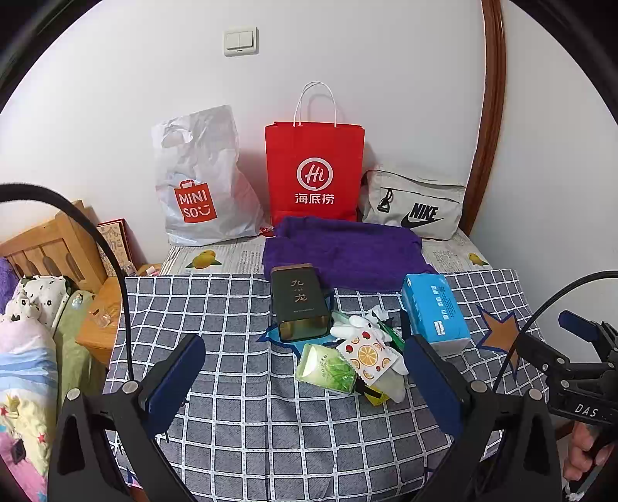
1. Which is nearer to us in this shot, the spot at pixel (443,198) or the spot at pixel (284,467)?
spot at pixel (284,467)
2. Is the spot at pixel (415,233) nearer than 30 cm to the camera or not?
No.
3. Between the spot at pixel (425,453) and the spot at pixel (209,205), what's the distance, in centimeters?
59.9
